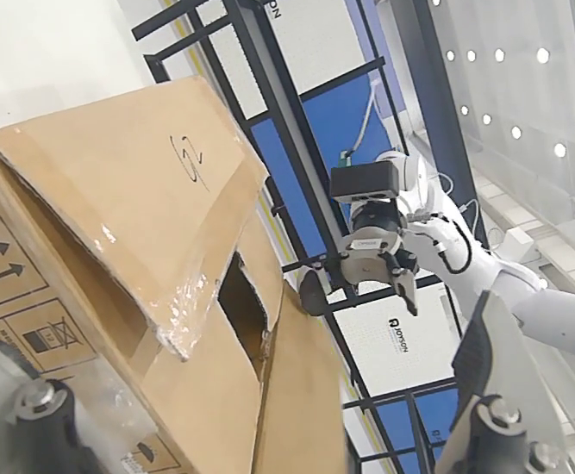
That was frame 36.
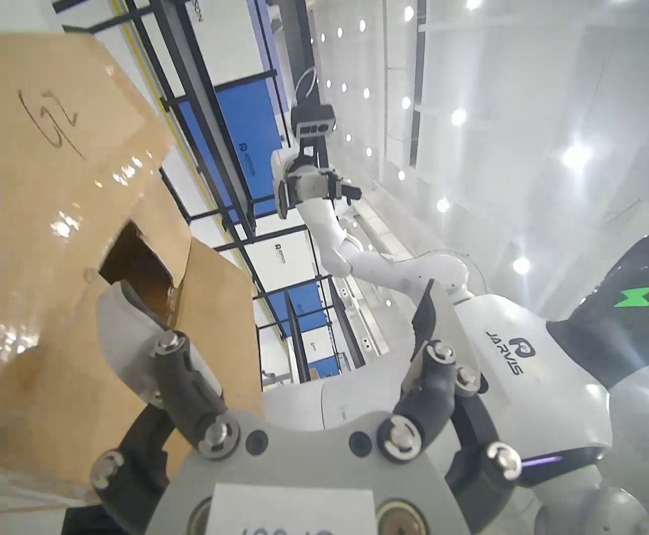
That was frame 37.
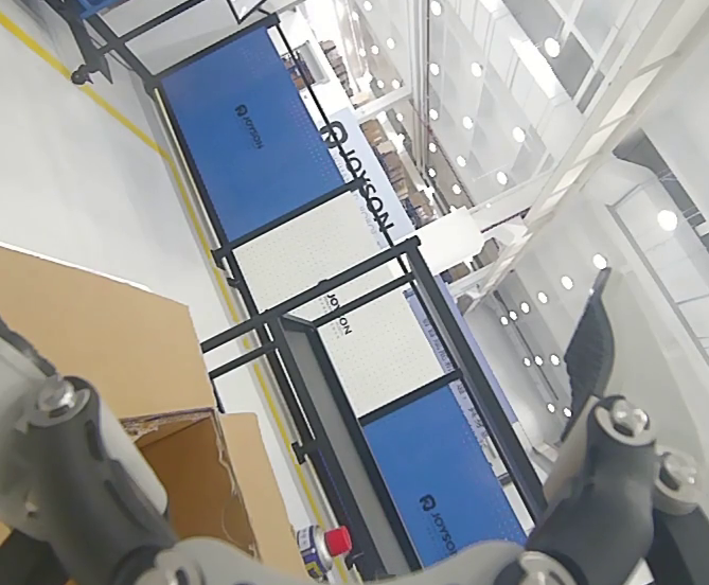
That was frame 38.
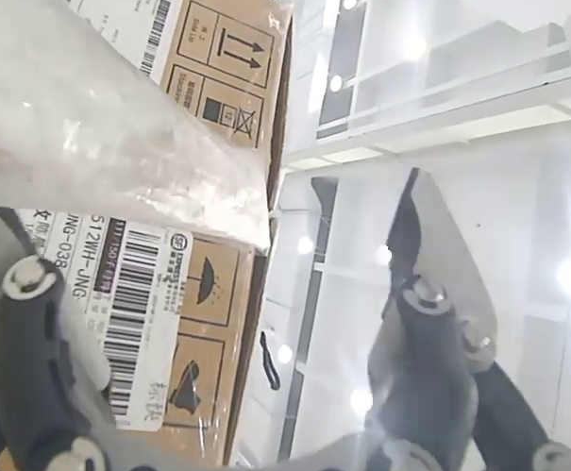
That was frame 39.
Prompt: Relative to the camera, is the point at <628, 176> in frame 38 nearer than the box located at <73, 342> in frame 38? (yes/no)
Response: No.

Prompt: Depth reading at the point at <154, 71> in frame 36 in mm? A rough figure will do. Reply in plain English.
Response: Depth: 1236 mm.

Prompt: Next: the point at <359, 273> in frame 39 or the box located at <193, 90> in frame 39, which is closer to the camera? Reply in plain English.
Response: The box located at <193, 90> in frame 39 is nearer.

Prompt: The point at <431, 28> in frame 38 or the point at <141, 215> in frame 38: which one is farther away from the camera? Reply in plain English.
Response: I'd go with the point at <431, 28> in frame 38.

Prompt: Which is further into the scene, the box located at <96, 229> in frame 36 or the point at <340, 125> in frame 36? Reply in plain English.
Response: The point at <340, 125> in frame 36 is farther.

